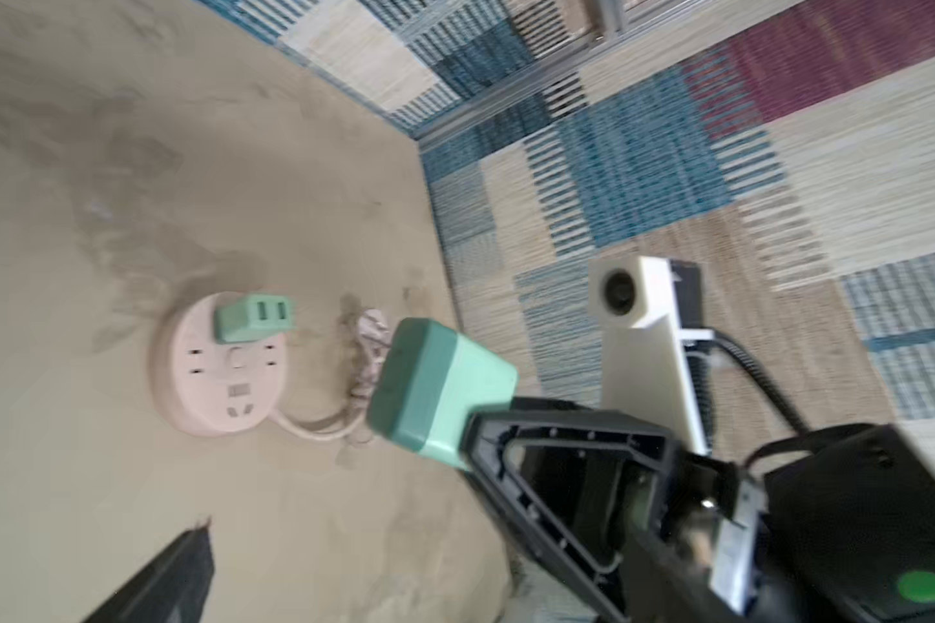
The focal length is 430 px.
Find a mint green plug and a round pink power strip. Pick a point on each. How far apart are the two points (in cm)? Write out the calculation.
Mint green plug: at (256, 316), depth ~ 32.9 cm
Round pink power strip: at (217, 386), depth ~ 32.3 cm
Difference in the image plane ~ 5.5 cm
Depth difference = 32.9 - 32.3 = 0.6 cm
Straight-line distance = sqrt(difference in the image plane**2 + depth difference**2) = sqrt(5.5**2 + 0.6**2) = 5.5 cm
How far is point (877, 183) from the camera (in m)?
0.52
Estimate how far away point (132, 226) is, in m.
0.31
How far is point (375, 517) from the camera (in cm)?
45.0
